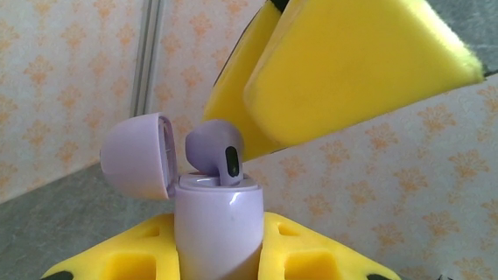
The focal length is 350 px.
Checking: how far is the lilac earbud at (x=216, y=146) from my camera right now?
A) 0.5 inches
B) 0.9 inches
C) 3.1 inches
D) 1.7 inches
C)

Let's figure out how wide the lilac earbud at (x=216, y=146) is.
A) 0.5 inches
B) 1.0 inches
A)

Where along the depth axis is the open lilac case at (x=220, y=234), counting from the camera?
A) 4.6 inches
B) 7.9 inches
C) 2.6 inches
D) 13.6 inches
C)

